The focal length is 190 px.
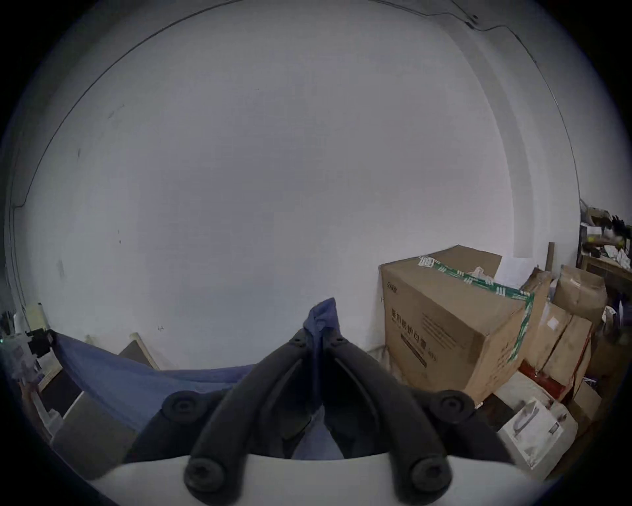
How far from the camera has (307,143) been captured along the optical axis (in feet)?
2.262

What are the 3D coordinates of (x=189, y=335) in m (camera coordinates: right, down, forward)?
(-0.693, 0.450, 0.806)

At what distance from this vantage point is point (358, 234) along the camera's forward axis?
2.635ft

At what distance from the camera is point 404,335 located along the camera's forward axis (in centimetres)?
70.2

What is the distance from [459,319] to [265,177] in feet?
2.679

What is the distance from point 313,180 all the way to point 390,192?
1.143 ft

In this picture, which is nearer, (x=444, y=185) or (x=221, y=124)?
(x=221, y=124)

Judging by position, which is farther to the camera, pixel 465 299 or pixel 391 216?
pixel 391 216

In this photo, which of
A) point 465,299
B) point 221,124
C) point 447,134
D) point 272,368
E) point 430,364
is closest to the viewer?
point 272,368

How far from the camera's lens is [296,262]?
2.622 ft

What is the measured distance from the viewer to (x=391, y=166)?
0.741 meters

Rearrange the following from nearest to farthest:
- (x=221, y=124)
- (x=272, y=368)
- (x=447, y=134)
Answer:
1. (x=272, y=368)
2. (x=221, y=124)
3. (x=447, y=134)

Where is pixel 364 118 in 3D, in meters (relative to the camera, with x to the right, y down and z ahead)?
(0.219, -0.604, 0.678)

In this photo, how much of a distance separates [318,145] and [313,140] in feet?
0.099

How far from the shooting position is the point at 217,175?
67.7cm

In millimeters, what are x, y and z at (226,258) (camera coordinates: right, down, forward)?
(-391, 22, 758)

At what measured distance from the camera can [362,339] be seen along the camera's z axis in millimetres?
925

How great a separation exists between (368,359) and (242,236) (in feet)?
2.505

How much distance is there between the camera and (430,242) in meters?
0.836

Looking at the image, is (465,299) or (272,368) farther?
(465,299)

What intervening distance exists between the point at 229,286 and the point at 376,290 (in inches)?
27.23

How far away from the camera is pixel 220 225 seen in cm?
72.6

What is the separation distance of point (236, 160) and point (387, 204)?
0.682m
